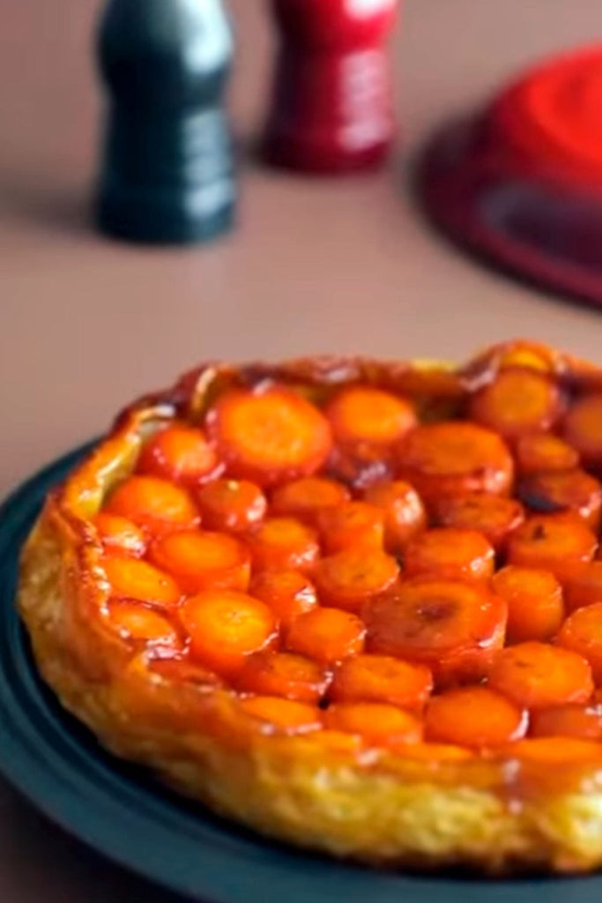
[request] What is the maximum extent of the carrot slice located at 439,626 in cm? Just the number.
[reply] 4.1
